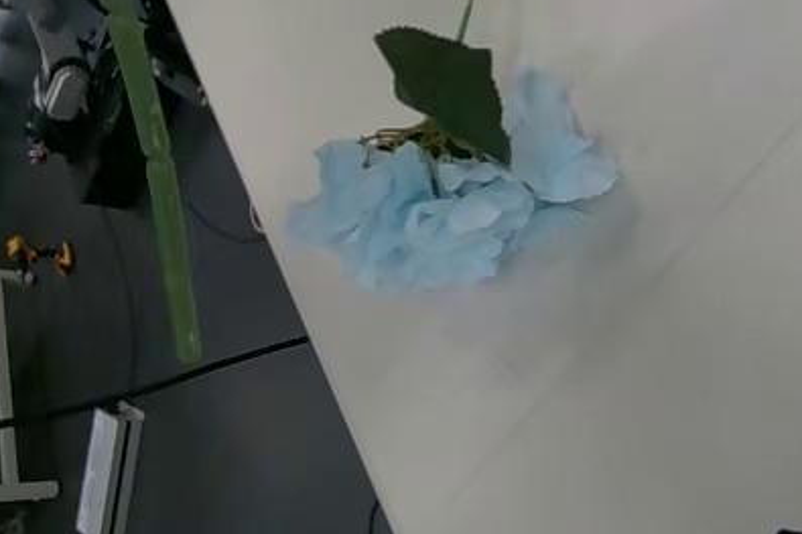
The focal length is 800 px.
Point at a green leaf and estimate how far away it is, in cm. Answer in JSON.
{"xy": [459, 88], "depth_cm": 33.3}
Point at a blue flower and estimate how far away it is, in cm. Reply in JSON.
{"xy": [405, 218], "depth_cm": 37.6}
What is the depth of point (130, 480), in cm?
235.0
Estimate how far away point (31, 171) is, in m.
3.79
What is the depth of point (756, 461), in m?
0.31
